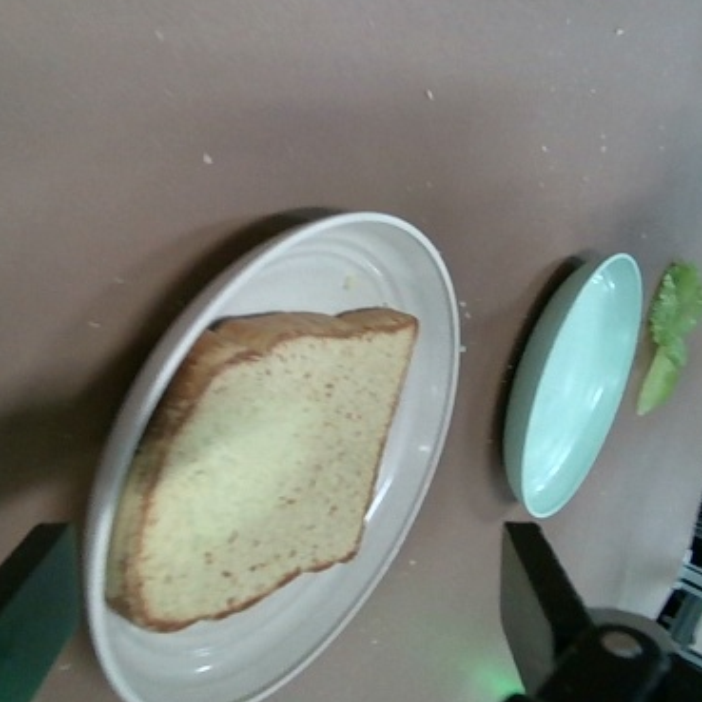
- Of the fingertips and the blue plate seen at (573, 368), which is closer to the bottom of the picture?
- The fingertips are closer to the bottom edge than the blue plate seen at (573, 368).
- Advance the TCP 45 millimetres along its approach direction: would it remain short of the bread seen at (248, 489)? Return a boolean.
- True
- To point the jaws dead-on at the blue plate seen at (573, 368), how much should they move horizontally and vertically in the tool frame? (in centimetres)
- To line the gripper up with the blue plate seen at (573, 368) in its own frame, it should move 19 centimetres right and 5 centimetres down.
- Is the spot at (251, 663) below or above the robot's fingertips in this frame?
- The spot at (251, 663) appears below the robot's fingertips in the frame.
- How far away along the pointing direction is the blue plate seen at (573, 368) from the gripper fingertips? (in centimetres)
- Roughly 39 centimetres.
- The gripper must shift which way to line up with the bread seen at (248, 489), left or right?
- Left, I think.
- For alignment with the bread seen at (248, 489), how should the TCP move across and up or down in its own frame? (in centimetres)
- The sideways and vertical offset from the gripper's axis to the bread seen at (248, 489) is 2 centimetres left and 3 centimetres down.
